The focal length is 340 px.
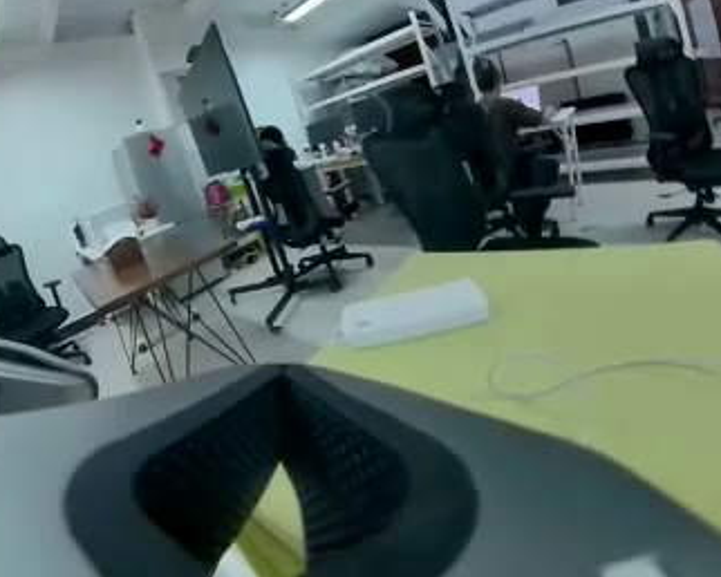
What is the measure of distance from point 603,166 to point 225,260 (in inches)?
141.97

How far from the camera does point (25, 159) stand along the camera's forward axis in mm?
1813

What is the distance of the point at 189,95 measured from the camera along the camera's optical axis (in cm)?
175.9

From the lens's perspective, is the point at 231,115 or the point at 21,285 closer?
the point at 231,115

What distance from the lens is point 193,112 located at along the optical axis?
1.86 meters

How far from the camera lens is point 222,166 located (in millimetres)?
1910

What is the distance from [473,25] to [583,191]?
2125mm

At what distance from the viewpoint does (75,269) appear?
2.33 metres

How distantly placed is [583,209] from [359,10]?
3.46m

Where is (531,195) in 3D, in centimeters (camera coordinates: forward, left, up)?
(119.3, -64.5, 31.4)

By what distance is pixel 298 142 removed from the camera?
3957mm

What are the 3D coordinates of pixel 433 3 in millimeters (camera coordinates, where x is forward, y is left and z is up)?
(4636, -1542, 4864)

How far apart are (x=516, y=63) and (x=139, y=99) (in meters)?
4.61

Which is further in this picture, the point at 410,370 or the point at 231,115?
the point at 231,115

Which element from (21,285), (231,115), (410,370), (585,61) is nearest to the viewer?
(410,370)

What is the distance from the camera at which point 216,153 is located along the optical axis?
1898mm

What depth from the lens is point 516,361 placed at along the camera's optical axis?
42.7 centimetres

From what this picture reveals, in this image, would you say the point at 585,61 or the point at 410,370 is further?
the point at 585,61

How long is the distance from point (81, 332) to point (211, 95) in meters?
2.46

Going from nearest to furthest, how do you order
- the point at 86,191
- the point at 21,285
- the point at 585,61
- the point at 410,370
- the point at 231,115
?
the point at 410,370 < the point at 231,115 < the point at 21,285 < the point at 86,191 < the point at 585,61

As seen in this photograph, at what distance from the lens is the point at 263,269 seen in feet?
9.94

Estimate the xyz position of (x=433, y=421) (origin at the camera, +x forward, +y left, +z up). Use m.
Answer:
(0.081, -0.017, -0.031)

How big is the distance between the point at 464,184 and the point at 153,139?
7.943 ft
